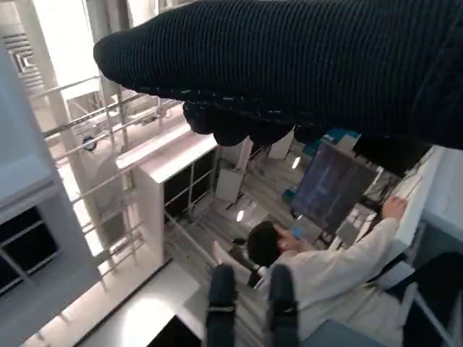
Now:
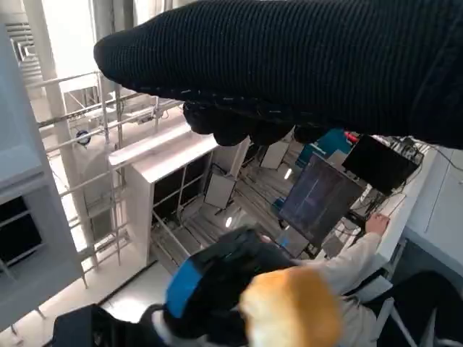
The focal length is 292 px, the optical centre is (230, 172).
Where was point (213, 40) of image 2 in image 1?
on the gripper
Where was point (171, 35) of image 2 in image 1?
on the gripper
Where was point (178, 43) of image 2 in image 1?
on the gripper
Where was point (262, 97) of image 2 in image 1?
on the gripper
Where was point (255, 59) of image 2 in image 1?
on the gripper
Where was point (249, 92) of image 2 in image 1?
on the gripper
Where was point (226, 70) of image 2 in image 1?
on the gripper
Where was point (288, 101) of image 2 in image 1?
on the gripper
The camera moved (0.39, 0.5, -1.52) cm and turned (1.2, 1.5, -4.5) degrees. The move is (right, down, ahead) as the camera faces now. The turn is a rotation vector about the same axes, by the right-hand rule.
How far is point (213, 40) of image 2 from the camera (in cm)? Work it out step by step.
Same point in image 1: it moves with the camera, so can't triangulate
Estimated depth: about 6.4 cm
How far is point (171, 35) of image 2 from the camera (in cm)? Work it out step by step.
Same point in image 1: it moves with the camera, so can't triangulate
Estimated depth: about 6.8 cm
